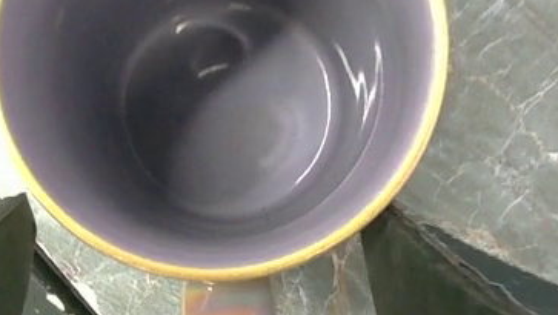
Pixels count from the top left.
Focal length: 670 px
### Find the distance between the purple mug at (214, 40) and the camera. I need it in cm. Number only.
19.0

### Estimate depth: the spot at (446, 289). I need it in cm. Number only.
10.4

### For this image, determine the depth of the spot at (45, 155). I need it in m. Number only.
0.123

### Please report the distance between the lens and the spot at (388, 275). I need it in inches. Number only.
5.4

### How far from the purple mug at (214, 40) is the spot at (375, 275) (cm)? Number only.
8.3

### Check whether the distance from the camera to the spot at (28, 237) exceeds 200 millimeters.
no

